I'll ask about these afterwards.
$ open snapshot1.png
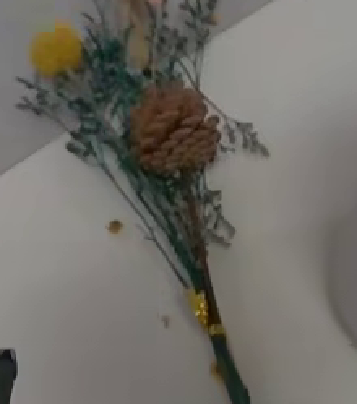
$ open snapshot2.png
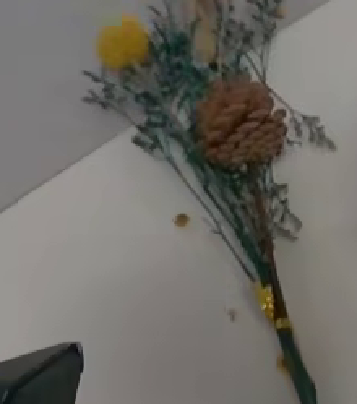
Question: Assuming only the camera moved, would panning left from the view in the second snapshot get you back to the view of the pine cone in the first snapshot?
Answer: No.

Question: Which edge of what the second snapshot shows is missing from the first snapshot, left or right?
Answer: Left.

